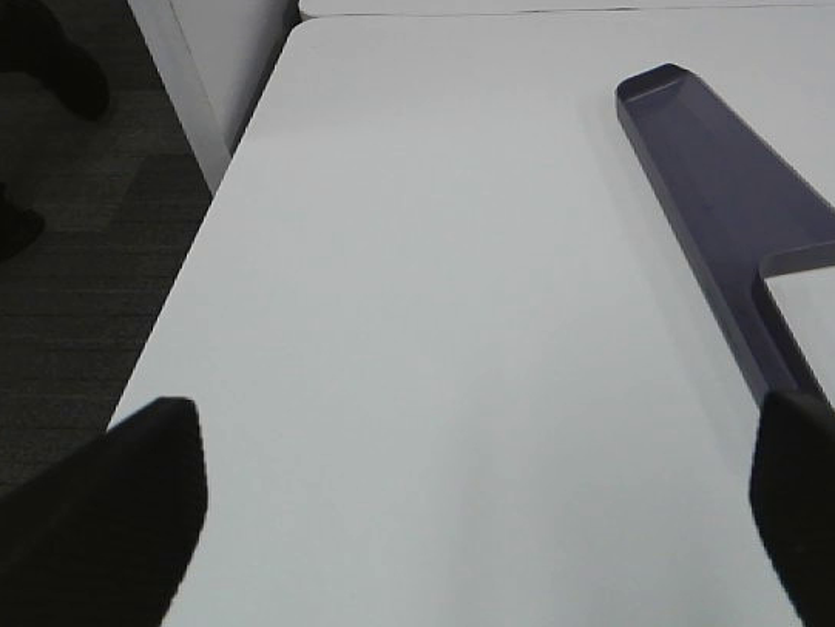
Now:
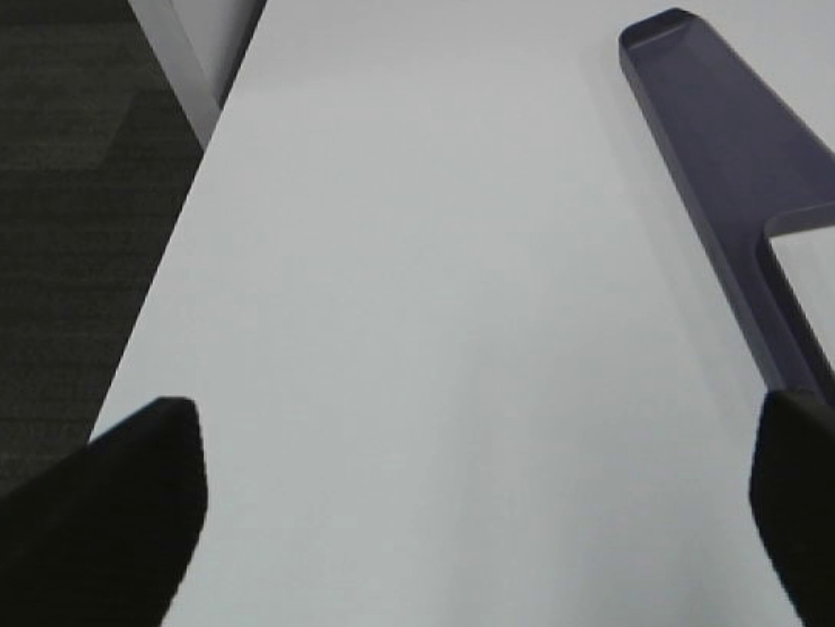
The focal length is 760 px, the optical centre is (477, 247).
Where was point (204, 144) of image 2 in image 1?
[213, 189]
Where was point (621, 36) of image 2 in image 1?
[617, 89]
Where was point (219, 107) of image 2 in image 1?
[230, 154]
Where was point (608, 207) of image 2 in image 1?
[607, 247]
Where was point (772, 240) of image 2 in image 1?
[767, 280]
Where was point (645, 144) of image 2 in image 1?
[642, 189]
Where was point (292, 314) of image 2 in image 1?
[295, 347]
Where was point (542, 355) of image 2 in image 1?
[542, 388]
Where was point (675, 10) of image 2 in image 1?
[669, 65]
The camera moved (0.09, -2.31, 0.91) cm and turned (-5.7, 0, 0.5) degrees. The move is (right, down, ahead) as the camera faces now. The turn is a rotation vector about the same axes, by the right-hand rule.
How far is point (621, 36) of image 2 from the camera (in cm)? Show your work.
In image 1: (617, 89)
Lens distortion: small
Corrected for the turn = (617, 89) rotated by (5.7, 0, -0.5) degrees = (619, 7)
Shift in y = 7 − 36 = -29 px
Pixels from centre = 7 − 247 = -240 px
Depth = (focal length × move down − pixels from centre × move ahead) / shift = (760 × (-2.31) − (-240) × 0.91) / (-29) = (-1755.6 − (-218.4)) / (-29) = -1537.2 / (-29) = 53.0 cm
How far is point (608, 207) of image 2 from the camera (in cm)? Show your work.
In image 1: (607, 247)
Lens distortion: small
Corrected for the turn = (607, 247) rotated by (5.7, 0, -0.5) degrees = (607, 170)
Shift in y = 170 − 207 = -37 px
Pixels from centre = 170 − 247 = -77 px
Depth = (focal length × move down − pixels from centre × move ahead) / shift = (760 × (-2.31) − (-77) × 0.91) / (-37) = (-1755.6 − (-70.07)) / (-37) = -1685.53 / (-37) = 45.6 cm
